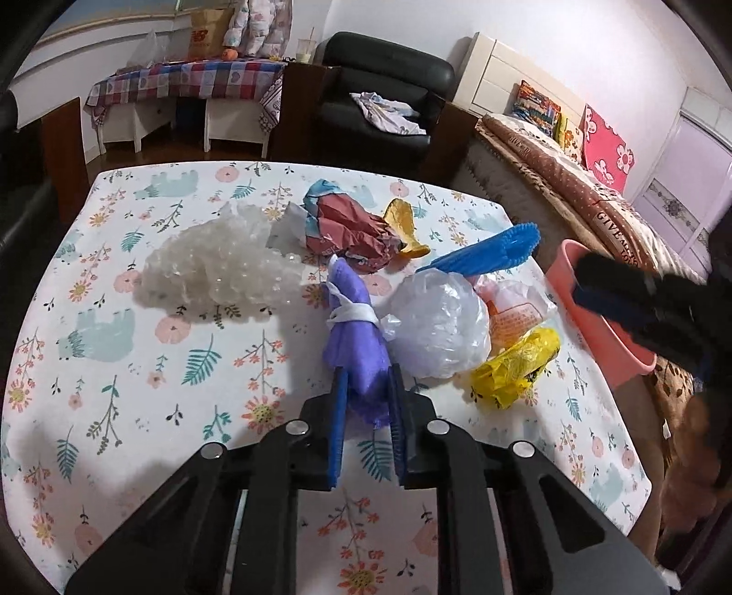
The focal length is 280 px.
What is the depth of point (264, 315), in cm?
16.2
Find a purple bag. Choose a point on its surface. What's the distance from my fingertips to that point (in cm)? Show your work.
Where the fingertips would meet: at (366, 375), depth ~ 13.1 cm
Purple bag: at (352, 330), depth ~ 13.5 cm
Ahead = object depth - fingertip depth = 13.5 - 13.1 = 0.4 cm
Right of the fingertips ~ -0.7 cm
Down from the fingertips ~ -2.1 cm
Straight-line distance = sqrt(ahead**2 + right**2 + down**2) = sqrt(0.4**2 + (-0.7)**2 + (-2.1)**2) = 2.2 cm
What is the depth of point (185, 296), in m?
0.134
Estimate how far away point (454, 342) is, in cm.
14.3
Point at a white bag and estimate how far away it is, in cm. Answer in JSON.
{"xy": [439, 325], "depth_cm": 14.0}
